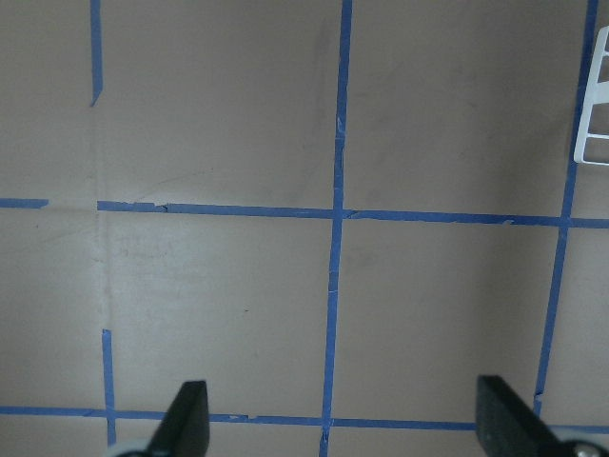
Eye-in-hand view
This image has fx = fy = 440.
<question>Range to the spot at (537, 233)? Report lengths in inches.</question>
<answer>I'd estimate 18.2 inches.</answer>
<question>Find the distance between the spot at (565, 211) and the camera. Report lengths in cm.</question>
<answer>45.8 centimeters, roughly.</answer>
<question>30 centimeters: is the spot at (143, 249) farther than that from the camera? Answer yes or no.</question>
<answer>Yes</answer>
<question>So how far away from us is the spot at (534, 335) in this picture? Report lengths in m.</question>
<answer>I'd estimate 0.482 meters.</answer>
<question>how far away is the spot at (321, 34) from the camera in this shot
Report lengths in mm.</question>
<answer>Looks like 428 millimeters.</answer>
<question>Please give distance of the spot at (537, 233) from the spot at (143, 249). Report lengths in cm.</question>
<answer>41.4 centimeters</answer>
